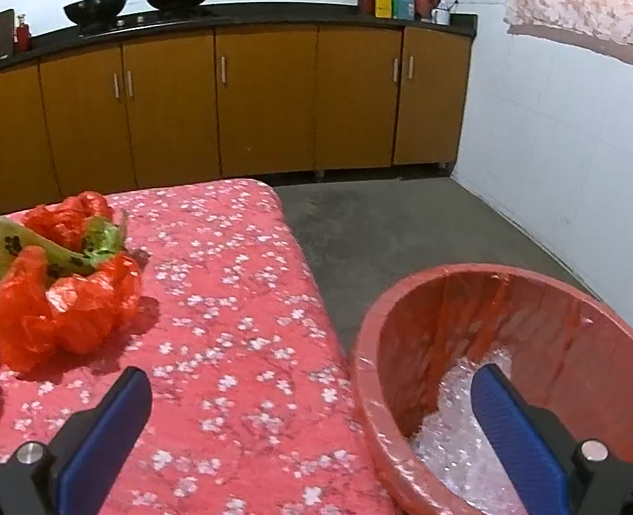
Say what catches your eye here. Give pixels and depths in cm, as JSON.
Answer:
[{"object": "red basket", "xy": [601, 319], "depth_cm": 29.4}, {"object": "white tiled wall", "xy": [632, 154], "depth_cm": 86.6}]

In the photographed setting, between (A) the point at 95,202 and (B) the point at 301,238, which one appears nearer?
(A) the point at 95,202

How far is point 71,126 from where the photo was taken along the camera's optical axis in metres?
1.324

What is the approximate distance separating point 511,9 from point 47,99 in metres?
1.913

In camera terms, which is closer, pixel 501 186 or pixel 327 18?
pixel 327 18

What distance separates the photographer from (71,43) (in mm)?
1145

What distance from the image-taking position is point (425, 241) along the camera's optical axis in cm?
137.4

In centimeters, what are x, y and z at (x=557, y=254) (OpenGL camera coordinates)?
(90.9, 1.6, -127.3)

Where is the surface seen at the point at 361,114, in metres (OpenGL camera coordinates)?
(0.198, 0.627, -1.626)

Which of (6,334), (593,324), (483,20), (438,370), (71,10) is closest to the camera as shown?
(6,334)

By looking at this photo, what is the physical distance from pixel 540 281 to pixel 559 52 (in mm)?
1239

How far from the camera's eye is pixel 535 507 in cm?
6.3

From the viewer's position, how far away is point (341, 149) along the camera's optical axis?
5.585 ft

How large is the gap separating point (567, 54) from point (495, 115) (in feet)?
1.626

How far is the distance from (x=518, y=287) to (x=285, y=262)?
22.4 centimetres

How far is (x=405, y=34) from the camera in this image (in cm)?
145.9

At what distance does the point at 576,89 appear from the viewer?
1.031 m

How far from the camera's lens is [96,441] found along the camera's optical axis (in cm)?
6.9
